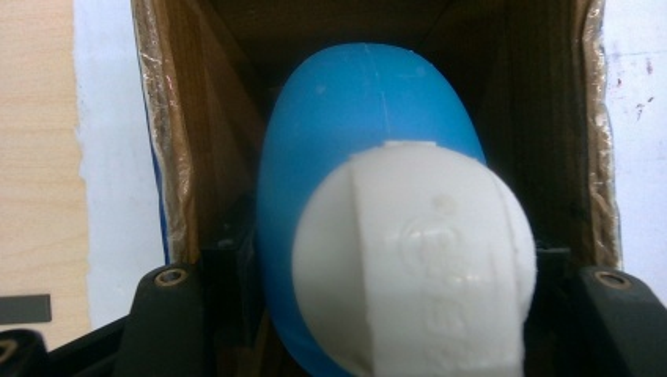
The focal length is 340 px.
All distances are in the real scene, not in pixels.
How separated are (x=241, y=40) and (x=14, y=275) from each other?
0.854 feet

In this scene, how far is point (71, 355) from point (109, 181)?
0.713 feet

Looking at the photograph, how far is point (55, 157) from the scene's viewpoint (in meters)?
0.248

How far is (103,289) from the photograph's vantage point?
0.247 metres

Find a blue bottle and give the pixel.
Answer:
(362, 118)

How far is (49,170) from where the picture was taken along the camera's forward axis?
248 mm

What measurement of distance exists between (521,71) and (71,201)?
292 mm

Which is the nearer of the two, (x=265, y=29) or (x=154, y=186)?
(x=265, y=29)

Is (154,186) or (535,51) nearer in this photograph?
(535,51)

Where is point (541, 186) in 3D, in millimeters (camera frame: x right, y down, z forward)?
(54, -1, 88)

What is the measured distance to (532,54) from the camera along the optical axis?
9.0cm

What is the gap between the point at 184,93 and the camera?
80 millimetres

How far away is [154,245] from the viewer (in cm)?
24.4

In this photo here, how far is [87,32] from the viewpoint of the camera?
24.1 cm

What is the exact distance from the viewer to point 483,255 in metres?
0.055

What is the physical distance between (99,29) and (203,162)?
0.749 feet

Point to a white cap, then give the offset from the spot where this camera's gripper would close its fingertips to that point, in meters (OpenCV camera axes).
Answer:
[417,266], offset (0.004, 0.005, -0.059)

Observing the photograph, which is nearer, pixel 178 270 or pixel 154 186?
pixel 178 270

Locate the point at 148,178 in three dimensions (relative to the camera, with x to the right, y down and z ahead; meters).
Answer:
(-0.132, -0.008, 0.243)
